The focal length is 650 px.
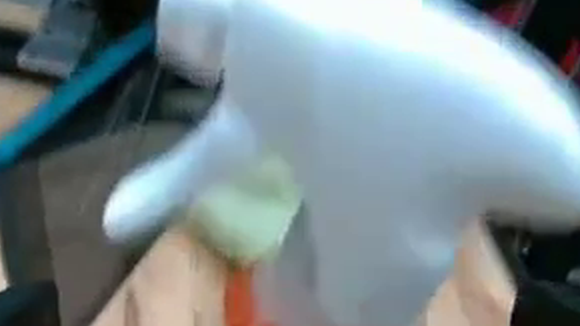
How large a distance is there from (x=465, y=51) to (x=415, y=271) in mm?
41

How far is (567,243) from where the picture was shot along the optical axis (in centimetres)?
71.1

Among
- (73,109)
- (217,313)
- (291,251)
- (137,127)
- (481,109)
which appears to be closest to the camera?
(481,109)

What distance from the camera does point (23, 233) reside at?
0.608 ft

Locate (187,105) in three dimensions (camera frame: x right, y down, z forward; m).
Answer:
(-0.046, -0.025, 0.283)

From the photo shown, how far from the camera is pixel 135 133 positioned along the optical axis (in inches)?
9.36

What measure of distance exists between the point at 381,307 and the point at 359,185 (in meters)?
0.027

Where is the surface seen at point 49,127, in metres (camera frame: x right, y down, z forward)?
(-0.069, -0.010, 0.181)

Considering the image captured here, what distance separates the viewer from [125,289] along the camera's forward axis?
40.0cm

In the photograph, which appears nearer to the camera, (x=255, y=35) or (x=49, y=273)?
(x=255, y=35)

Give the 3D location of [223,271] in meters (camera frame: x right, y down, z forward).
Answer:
(-0.047, 0.075, 0.445)

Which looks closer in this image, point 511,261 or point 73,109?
point 73,109

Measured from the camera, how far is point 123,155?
0.767ft

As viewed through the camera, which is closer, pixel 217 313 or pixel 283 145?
pixel 283 145

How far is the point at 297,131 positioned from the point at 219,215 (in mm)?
353

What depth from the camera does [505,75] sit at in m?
0.111

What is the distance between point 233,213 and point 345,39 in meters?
0.367

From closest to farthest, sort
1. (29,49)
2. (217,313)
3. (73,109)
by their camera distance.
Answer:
(73,109) → (217,313) → (29,49)

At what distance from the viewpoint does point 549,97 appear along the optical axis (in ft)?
0.373

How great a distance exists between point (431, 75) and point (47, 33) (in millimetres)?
580

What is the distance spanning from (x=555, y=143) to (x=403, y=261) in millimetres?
33

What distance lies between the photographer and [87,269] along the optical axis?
23.7 cm

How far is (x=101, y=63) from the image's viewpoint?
8.13 inches
